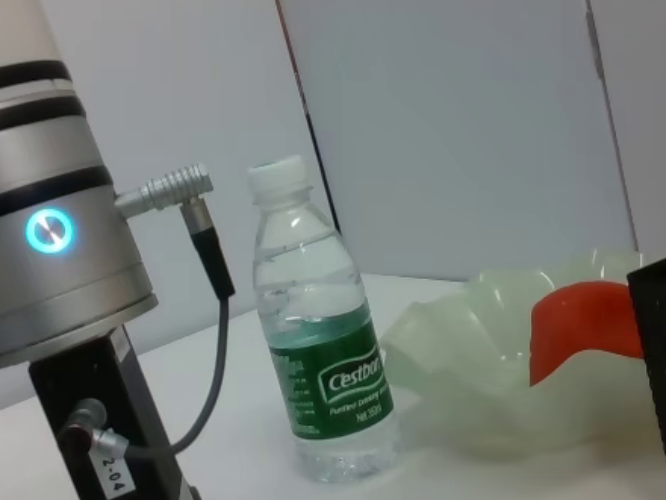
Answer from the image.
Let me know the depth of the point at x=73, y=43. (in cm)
88.0
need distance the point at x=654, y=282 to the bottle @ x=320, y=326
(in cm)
18.8
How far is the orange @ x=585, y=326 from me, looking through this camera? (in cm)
47.1
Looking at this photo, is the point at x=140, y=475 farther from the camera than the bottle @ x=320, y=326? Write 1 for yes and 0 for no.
0
